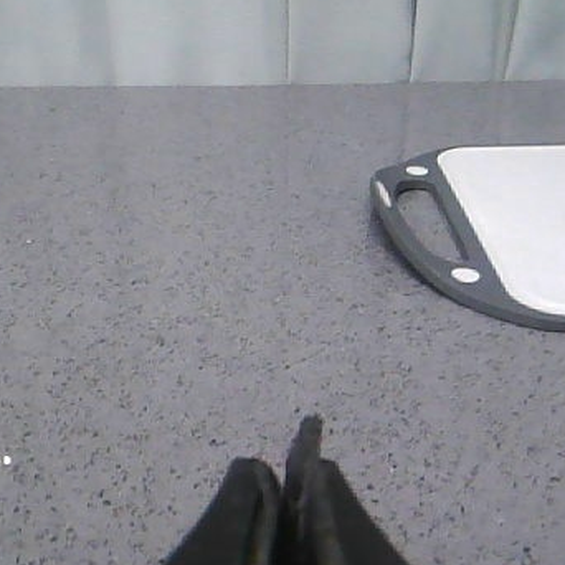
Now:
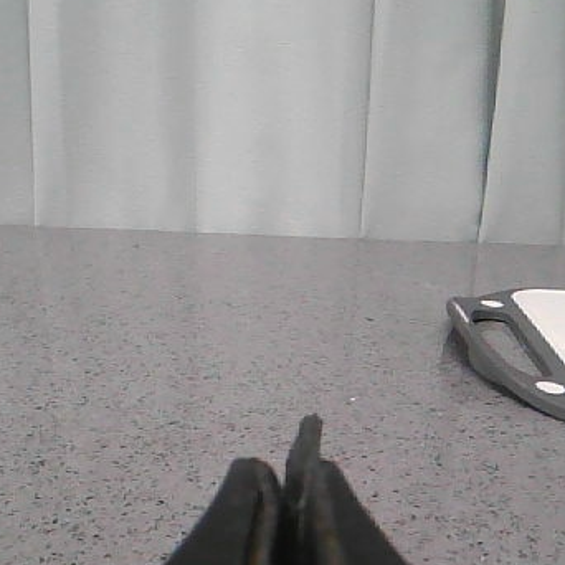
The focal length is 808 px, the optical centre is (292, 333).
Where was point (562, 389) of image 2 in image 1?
[476, 275]
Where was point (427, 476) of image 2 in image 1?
[345, 384]
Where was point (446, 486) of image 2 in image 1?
[363, 394]
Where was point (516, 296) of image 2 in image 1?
[441, 159]
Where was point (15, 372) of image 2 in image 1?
out of view
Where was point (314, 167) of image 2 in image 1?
[235, 10]
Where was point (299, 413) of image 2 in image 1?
[226, 319]
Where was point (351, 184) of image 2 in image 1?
[275, 27]
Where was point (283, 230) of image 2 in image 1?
[207, 80]
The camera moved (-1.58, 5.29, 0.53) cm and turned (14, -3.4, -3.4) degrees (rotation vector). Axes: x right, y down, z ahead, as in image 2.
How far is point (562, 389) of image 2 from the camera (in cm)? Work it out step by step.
Same point in image 1: (476, 275)
Lens distortion: small
Without the rotation = (476, 275) rotated by (-14, 3.4, 3.4) degrees = (528, 487)
Shift in y = 487 - 389 = 98 px
Pixels from centre = 487 - 333 = 154 px
Depth = (focal length · move down - pixels from centre · move ahead) / shift = (808 · 5.29 - 154 · 0.53) / 98 = (4274.32 - 81.62) / 98 = 4192.7 / 98 = 42.8 cm
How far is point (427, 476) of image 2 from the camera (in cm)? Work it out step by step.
Same point in image 1: (345, 384)
Lens distortion: small
Without the rotation = (345, 384) rotated by (-14, 3.4, 3.4) degrees = (388, 595)
Shift in y = 595 - 476 = 119 px
Pixels from centre = 595 - 333 = 262 px
Depth = (focal length · move down - pixels from centre · move ahead) / shift = (808 · 5.29 - 262 · 0.53) / 119 = (4274.32 - 138.86) / 119 = 4135.46 / 119 = 34.8 cm
